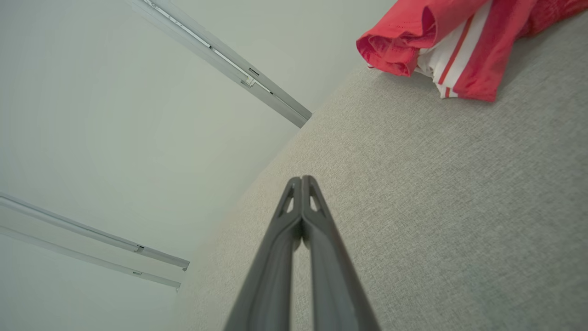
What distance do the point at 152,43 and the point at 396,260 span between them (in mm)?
755

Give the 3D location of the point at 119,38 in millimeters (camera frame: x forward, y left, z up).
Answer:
(600, 467, 336)

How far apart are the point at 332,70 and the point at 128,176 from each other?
0.801m

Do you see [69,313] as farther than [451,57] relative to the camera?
Yes

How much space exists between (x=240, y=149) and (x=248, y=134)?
6.7cm

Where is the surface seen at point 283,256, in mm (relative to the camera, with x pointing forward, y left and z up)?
(68, 3, -28)

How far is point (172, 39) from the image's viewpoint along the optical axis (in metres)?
0.610

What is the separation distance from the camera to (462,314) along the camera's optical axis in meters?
0.134

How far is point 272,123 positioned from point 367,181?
0.614 meters

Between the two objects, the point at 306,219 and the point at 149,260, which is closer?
the point at 306,219

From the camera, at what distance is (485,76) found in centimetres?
16.4

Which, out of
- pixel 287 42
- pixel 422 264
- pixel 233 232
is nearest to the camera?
pixel 422 264

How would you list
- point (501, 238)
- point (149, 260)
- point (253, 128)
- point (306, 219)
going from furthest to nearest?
1. point (149, 260)
2. point (253, 128)
3. point (501, 238)
4. point (306, 219)

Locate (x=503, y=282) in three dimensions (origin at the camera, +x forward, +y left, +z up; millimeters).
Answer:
(126, -123, -70)

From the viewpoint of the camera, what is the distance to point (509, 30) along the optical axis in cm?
15.0

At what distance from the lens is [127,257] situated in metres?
1.045

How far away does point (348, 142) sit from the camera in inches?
11.95

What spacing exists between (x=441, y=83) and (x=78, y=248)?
1.350 metres

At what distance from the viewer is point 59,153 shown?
0.750 meters

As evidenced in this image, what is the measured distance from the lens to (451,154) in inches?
7.17

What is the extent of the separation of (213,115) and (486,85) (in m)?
0.737

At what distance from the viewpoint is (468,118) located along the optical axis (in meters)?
0.186

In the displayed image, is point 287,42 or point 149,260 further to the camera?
point 149,260
